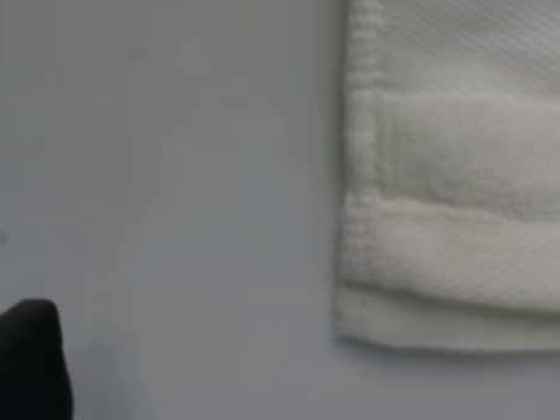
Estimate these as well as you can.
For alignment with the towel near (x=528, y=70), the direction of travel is right.
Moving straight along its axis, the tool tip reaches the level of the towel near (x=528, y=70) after 18 millimetres.
